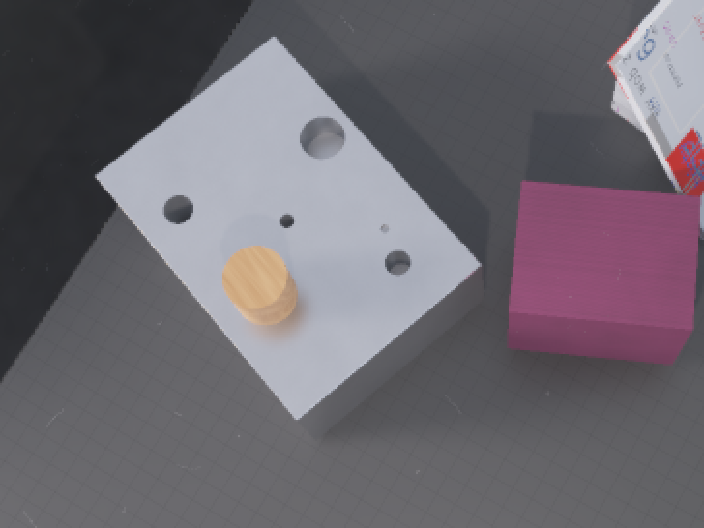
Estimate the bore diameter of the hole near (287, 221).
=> 8 mm
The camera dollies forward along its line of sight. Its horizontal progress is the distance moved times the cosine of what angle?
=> 73 degrees
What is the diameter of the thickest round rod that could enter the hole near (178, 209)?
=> 17 mm
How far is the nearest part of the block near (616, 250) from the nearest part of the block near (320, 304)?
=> 17 mm
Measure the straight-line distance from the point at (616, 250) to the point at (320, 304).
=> 165 mm
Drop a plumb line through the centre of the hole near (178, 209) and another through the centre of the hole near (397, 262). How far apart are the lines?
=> 130 mm
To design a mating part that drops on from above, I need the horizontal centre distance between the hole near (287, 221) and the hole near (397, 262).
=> 68 mm
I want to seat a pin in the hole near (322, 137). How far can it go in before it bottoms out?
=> 26 mm
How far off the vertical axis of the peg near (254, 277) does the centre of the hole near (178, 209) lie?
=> 73 mm
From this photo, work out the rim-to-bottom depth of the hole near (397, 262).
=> 27 mm
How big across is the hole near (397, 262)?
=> 15 mm
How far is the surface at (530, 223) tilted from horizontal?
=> 0 degrees
